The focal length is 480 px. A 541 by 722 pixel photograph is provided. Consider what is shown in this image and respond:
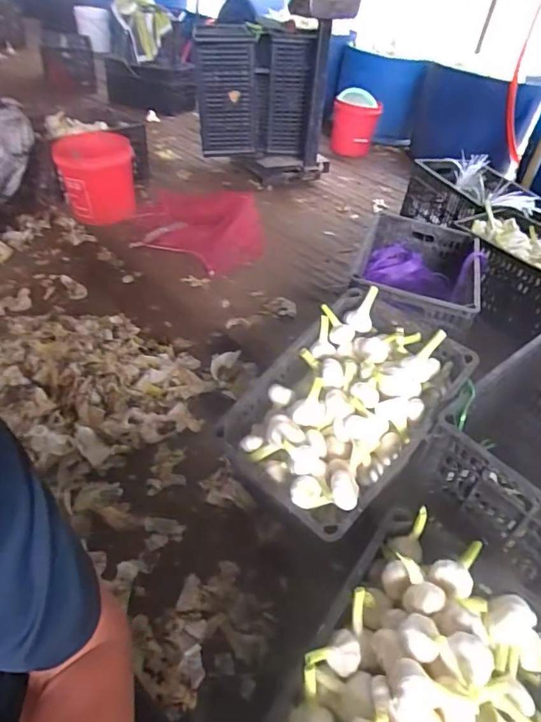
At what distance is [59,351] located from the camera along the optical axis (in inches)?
43.37

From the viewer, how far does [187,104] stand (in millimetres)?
2353

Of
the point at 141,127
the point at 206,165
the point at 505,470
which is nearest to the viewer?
the point at 505,470

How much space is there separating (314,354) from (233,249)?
0.616 metres

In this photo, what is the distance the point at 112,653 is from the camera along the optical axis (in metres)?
0.330

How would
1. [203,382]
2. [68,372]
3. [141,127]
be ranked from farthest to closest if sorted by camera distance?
[141,127] > [203,382] > [68,372]

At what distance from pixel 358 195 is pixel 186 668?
1734 mm

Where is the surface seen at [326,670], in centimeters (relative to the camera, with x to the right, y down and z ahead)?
(7.1, 39.5, 60.7)

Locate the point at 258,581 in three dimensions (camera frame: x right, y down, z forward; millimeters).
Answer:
(-23, 404, 872)

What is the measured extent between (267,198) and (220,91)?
1.298ft

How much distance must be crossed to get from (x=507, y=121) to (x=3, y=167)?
207.8cm

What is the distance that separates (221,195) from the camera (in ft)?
5.709

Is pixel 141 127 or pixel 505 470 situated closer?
pixel 505 470

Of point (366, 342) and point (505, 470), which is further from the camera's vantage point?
point (366, 342)

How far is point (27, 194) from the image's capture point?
1.719 m

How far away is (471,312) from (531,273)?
336 millimetres

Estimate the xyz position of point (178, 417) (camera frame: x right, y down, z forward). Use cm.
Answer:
(-21.5, 13.2, 111.4)

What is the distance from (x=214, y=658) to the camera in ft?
2.545

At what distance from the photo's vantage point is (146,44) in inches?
79.26

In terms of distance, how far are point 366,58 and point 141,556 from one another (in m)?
2.287

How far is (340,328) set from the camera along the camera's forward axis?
948 mm

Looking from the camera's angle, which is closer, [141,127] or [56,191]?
[56,191]

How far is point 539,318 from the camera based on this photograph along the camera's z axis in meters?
1.264
